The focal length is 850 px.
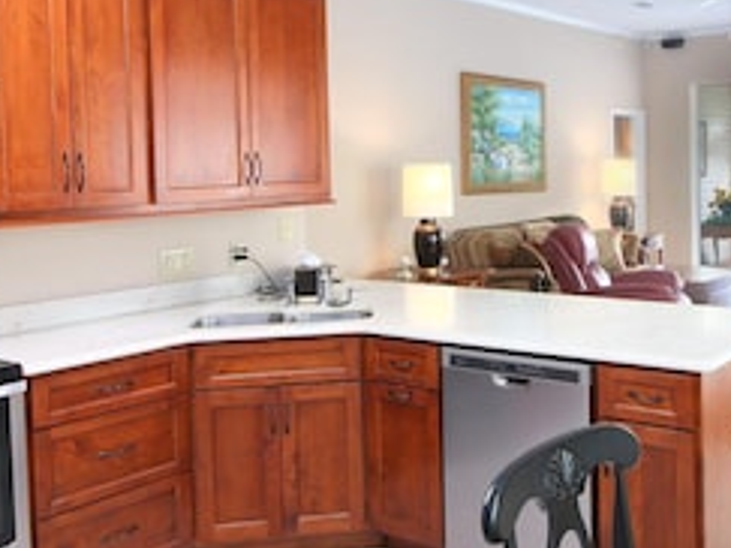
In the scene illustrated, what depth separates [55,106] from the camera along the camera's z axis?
3209 mm

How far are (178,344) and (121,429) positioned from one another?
1.08ft

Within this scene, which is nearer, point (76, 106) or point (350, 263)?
point (76, 106)

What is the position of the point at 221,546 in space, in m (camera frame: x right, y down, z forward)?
(-0.50, 1.00, 3.49)

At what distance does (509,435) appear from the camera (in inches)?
114

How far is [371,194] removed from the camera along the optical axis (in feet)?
18.5

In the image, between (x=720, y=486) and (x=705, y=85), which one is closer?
(x=720, y=486)

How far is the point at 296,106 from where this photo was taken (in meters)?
3.87

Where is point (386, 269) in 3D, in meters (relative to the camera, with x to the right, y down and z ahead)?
(0.17, -0.05, 5.75)

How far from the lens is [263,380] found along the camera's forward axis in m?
3.36

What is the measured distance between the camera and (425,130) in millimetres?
6080

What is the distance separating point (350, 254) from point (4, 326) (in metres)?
2.39

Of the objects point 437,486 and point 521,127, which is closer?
point 437,486

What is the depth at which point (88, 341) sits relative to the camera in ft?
10.7

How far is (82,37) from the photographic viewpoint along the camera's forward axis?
10.6 feet

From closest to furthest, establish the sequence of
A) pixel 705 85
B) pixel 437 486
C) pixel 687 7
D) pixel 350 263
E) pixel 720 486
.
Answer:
pixel 720 486, pixel 437 486, pixel 350 263, pixel 687 7, pixel 705 85

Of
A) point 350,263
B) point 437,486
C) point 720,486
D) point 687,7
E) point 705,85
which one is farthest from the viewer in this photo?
point 705,85

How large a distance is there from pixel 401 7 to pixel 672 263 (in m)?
4.35

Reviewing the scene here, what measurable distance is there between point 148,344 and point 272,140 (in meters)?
1.07

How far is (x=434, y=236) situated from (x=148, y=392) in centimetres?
256

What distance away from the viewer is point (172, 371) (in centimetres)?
331

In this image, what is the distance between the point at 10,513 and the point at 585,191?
599cm

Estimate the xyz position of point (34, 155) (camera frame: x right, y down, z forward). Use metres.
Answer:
(-1.10, -0.43, 3.18)
